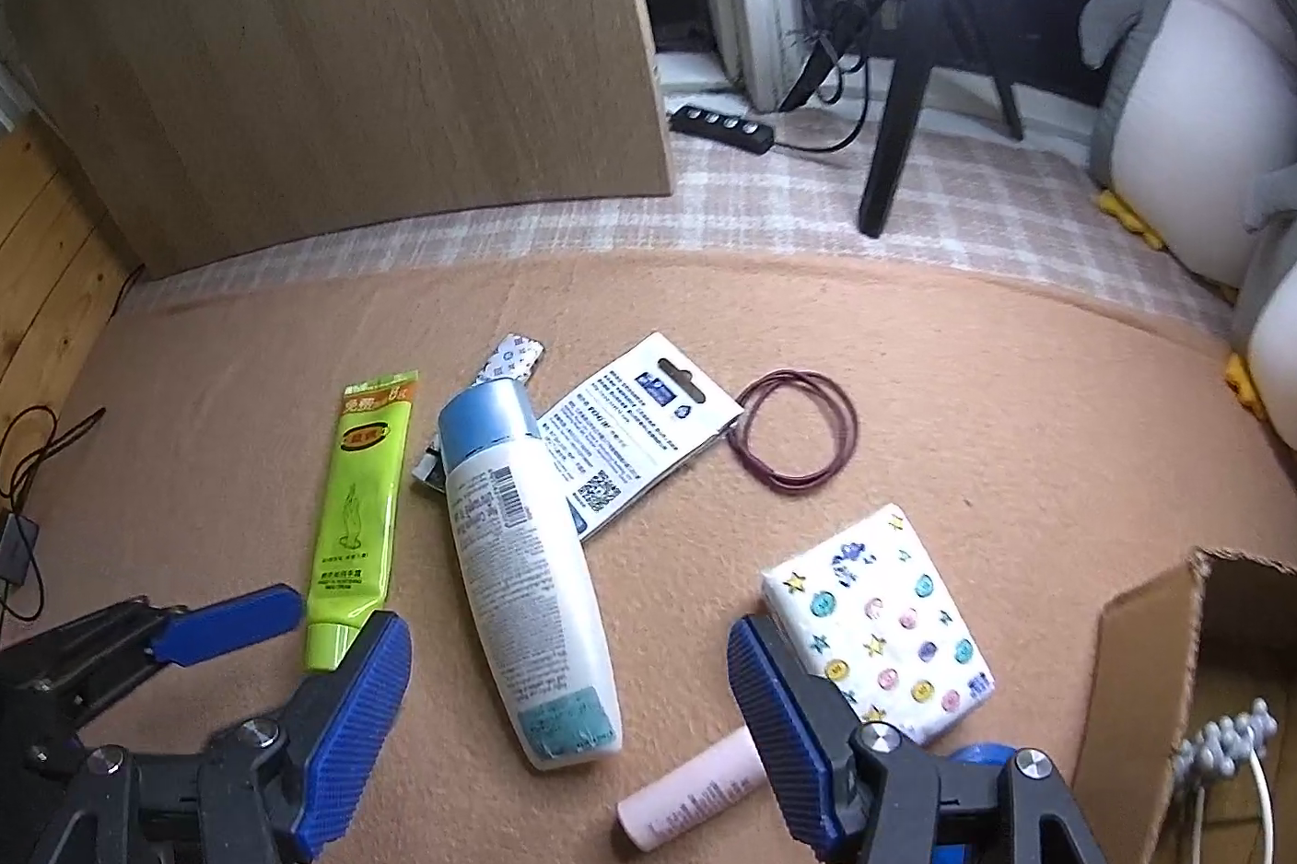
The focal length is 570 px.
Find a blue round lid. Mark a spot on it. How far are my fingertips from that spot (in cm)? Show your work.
Where the fingertips would meet: at (571, 632), depth ≈ 12.9 cm
Blue round lid: at (489, 414), depth ≈ 21.3 cm
Forward = object depth - fingertip depth = 21.3 - 12.9 = 8.4 cm
Right of the fingertips ≈ -3.0 cm
Down from the fingertips ≈ -6.0 cm
Straight-line distance = √(forward² + right² + down²) = √(8.4² + (-3.0)² + (-6.0)²) = 10.7 cm
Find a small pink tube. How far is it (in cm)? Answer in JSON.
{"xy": [725, 771], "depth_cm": 15.4}
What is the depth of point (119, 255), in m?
0.479
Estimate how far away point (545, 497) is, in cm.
19.8
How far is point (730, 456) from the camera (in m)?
0.218
